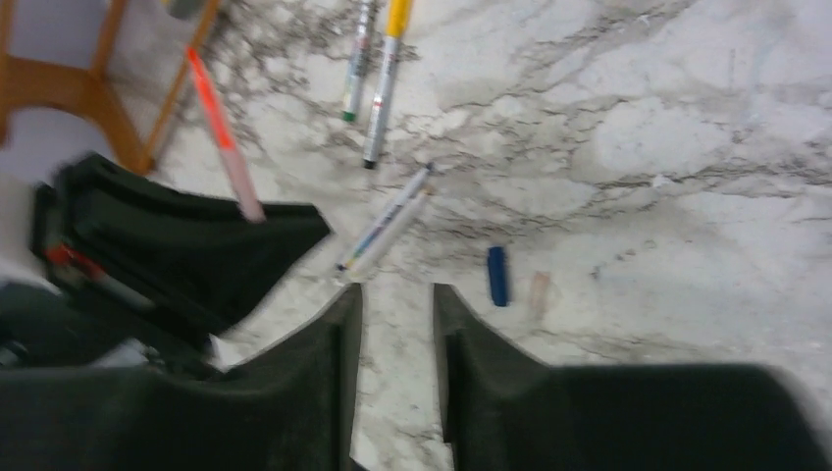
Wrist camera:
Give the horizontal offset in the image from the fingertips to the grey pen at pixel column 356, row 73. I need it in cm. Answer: 4.1 cm left.
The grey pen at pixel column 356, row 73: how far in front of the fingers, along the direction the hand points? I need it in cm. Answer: I'd say 24.5 cm.
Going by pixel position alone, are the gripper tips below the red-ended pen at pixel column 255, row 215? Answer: Yes.
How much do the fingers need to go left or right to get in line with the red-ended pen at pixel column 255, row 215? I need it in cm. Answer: Looks like 7.7 cm left.
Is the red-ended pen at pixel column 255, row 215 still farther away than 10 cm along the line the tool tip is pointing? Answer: no
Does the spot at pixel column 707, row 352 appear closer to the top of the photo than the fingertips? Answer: No.
